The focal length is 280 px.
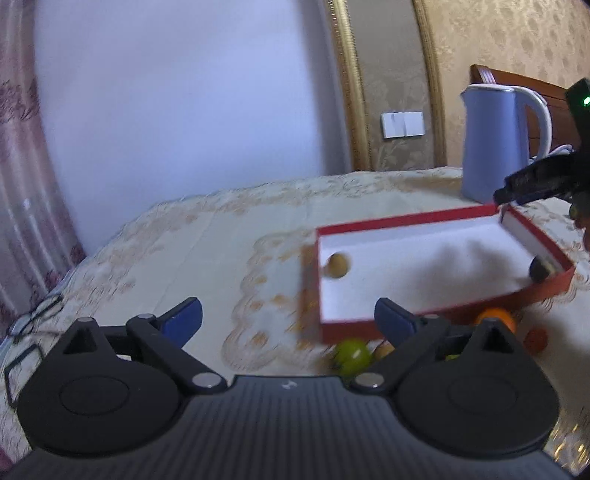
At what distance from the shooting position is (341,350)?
20.0cm

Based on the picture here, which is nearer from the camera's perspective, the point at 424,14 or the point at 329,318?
the point at 329,318

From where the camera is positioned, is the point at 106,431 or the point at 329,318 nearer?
the point at 106,431

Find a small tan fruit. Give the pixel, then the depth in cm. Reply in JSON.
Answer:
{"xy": [338, 265], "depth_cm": 32.3}

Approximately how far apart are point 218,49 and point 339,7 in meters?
0.444

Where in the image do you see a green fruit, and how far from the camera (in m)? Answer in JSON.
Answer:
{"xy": [352, 355], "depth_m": 0.195}

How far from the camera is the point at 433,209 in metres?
0.455

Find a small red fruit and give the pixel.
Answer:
[536, 339]

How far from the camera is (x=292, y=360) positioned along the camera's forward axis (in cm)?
23.1

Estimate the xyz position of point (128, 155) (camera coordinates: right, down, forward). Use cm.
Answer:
(-63.6, -32.1, 88.9)

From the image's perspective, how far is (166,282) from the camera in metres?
0.380

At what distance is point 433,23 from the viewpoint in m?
0.755

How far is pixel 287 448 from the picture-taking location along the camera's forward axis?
0.135 feet

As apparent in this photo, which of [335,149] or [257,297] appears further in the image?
[335,149]

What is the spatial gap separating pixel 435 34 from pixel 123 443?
1.284 meters

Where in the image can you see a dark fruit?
(539, 268)

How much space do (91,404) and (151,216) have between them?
0.743 meters

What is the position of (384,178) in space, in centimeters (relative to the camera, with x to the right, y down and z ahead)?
(22.3, -15.1, 65.3)

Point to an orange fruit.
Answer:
[499,312]

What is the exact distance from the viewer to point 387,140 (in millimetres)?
907

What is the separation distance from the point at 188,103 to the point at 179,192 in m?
0.336

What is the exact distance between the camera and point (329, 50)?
794 millimetres
